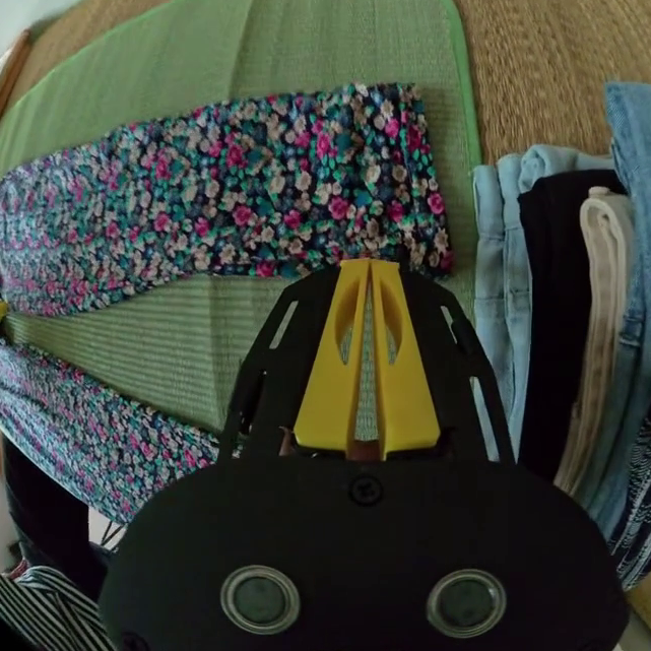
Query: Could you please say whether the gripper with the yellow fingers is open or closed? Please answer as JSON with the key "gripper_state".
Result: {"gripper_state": "closed"}
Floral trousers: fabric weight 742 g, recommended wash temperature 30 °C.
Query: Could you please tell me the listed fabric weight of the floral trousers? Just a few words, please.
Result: 742 g
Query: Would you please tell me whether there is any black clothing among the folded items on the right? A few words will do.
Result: Yes, there is.
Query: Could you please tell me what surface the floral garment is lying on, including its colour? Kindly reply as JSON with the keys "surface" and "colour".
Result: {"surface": "woven mat", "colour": "green"}
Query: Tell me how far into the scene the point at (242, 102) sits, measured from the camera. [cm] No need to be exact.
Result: About 15 centimeters
